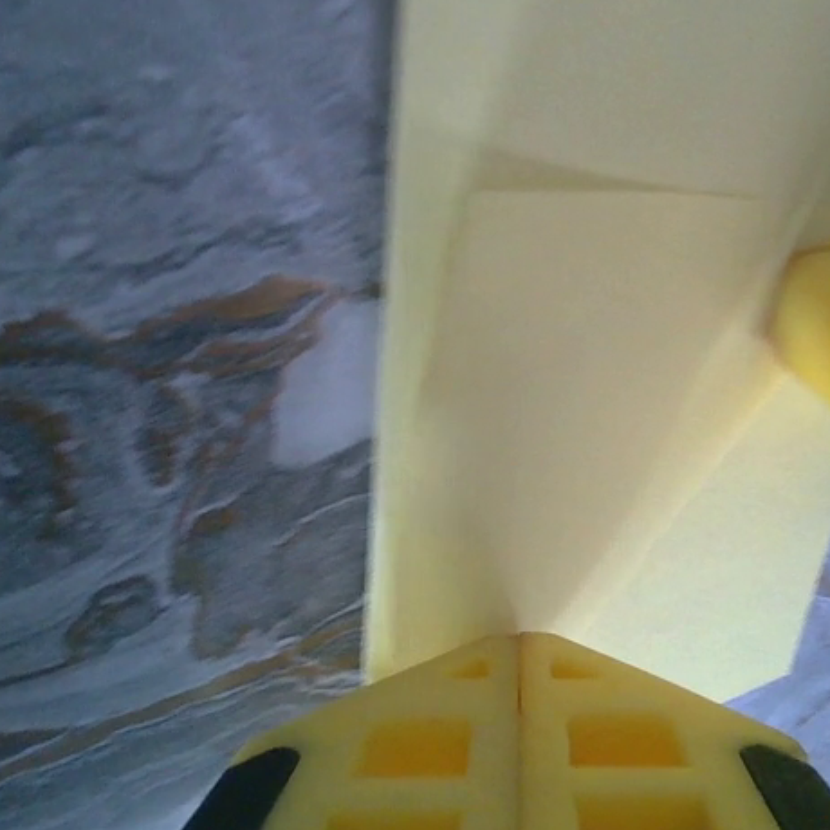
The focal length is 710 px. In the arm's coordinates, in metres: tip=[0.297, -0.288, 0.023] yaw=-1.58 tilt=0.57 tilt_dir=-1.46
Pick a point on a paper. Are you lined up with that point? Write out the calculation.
Paper: at (605, 408)
Spot straight below the gripper: (484, 640)
Error right in the picture ~ 0.017 m
Error up in the picture ~ 0.032 m
Picture right, in the arm's axes = (cos(yaw), sin(yaw)) = (cos(-1.58), sin(-1.58)) = (-0.009, -1.000)
Picture up, in the arm's axes = (-sin(yaw), cos(yaw)) = (1.000, -0.009)
Move = error right * picture right + error up * picture up = 0.017 * (-0.009, -1.000) + 0.032 * (1.000, -0.009) = (0.032, -0.017) m
New position = tip + move = (0.297, -0.288) + (0.032, -0.017) = (0.329, -0.305) m
Length of the move = sqrt(0.032**2 + (-0.017)**2) = 0.036 m
Lined up (within 0.02 m)? 0.036 >= 0.02, so no
